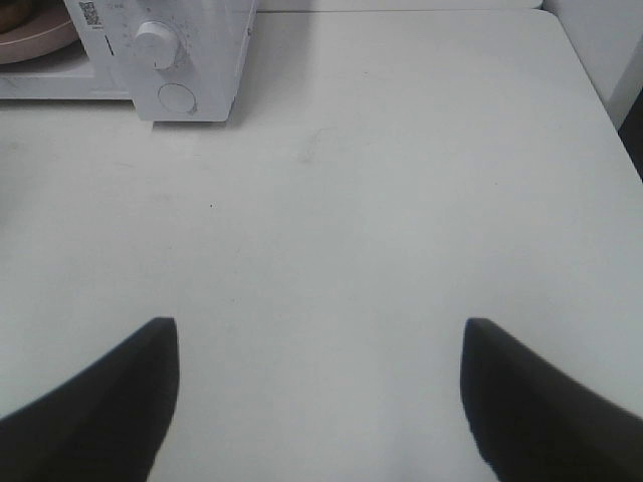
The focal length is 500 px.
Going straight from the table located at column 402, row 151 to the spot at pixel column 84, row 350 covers 331 millimetres.
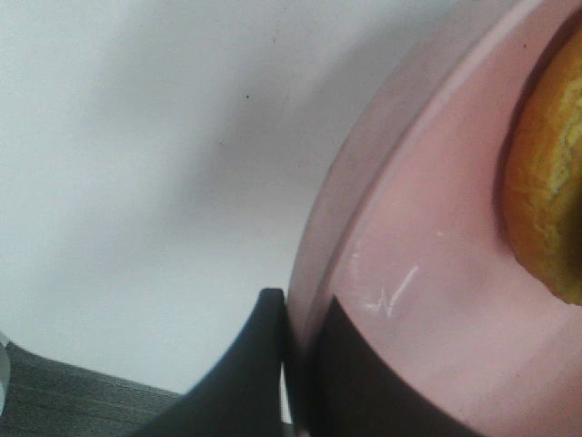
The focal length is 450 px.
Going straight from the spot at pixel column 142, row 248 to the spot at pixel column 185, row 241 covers 18 millimetres.
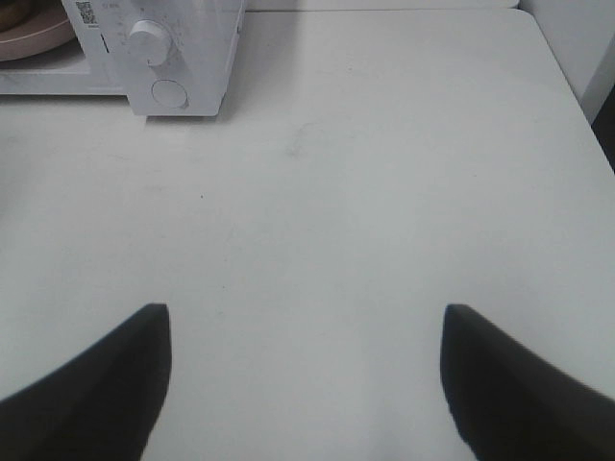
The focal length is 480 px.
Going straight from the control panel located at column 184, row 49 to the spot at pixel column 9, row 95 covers 267 millimetres.
